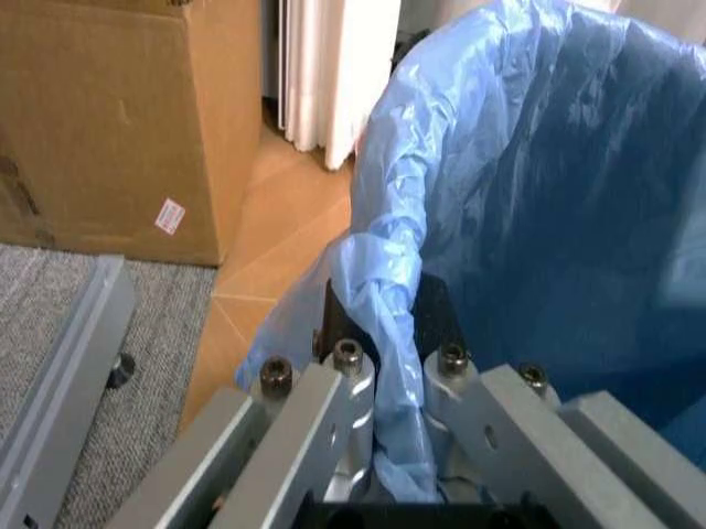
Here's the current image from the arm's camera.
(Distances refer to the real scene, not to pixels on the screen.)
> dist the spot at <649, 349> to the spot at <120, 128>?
52.8 centimetres.
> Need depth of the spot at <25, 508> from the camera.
30.3 centimetres.
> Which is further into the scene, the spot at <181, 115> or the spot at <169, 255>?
The spot at <169, 255>.
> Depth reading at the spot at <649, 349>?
19.4 centimetres.
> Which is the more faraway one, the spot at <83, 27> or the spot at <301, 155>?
The spot at <301, 155>.
